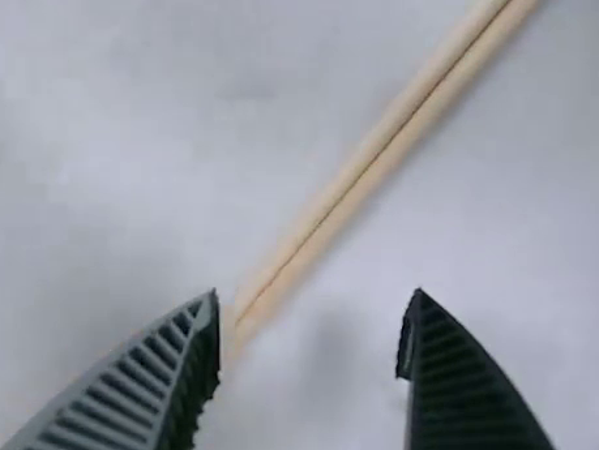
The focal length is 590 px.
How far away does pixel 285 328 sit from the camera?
17.7cm

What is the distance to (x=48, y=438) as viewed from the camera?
88mm

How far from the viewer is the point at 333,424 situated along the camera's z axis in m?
0.189

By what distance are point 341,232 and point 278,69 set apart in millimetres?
48

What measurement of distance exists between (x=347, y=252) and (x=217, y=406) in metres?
0.068

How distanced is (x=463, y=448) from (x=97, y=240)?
120 millimetres

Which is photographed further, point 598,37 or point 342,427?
point 342,427

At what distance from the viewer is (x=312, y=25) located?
14.5 cm

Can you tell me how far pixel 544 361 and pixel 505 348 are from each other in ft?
0.038

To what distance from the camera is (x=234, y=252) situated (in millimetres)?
169

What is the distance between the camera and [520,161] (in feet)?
0.508

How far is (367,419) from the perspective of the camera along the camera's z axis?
0.616 feet

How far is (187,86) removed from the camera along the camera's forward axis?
0.152 meters

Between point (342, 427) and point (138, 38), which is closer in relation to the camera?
point (138, 38)

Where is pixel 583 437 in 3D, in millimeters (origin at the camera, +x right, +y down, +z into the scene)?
(84, 63, 185)

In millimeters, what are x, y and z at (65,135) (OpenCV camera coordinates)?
(-64, -25, 158)

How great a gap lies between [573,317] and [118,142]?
0.440 feet

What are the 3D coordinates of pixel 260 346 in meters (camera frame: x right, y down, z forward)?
(-0.012, 0.037, 0.180)

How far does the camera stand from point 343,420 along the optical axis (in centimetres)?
18.8

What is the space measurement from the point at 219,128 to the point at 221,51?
0.020m
